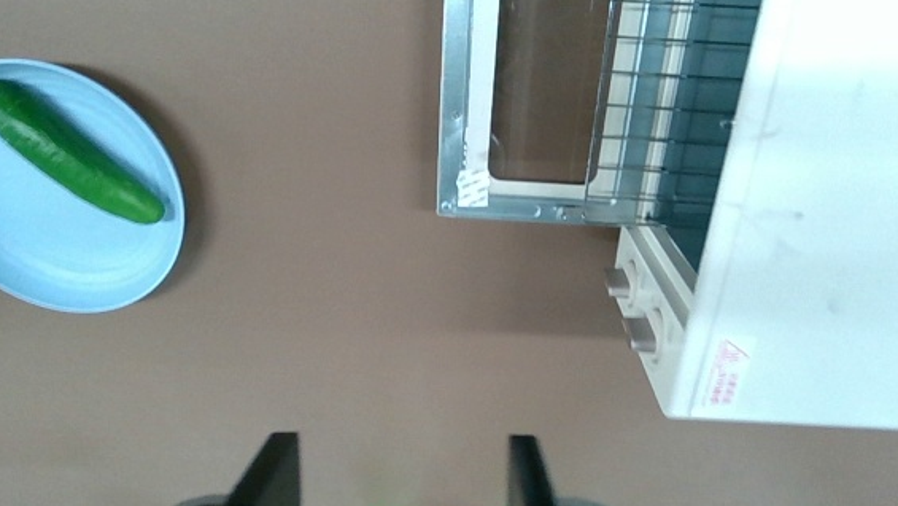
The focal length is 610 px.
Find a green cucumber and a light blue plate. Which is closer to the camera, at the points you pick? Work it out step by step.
Green cucumber: at (26, 121), depth ≈ 47.8 cm
Light blue plate: at (26, 234), depth ≈ 55.4 cm
Comparison: 47.8 < 55.4
Closer to the camera: green cucumber
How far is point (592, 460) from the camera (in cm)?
66.7
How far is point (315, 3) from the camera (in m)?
0.48
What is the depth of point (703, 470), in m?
0.67
